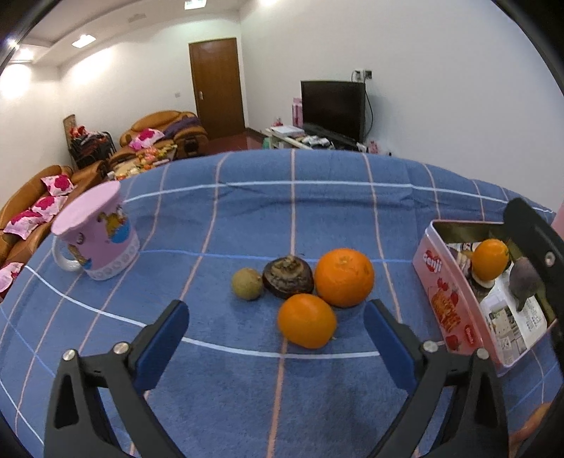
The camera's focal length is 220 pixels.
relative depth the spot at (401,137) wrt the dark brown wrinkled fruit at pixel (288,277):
93.1 centimeters
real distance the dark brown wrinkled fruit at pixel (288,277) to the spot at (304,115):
202.2 centimeters
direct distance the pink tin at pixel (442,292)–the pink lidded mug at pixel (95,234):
32.1 centimeters
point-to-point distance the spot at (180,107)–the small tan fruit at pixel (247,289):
416.9 centimeters
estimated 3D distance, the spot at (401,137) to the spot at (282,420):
149.0 centimeters
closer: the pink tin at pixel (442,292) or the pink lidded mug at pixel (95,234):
the pink tin
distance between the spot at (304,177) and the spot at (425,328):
19.5 centimeters
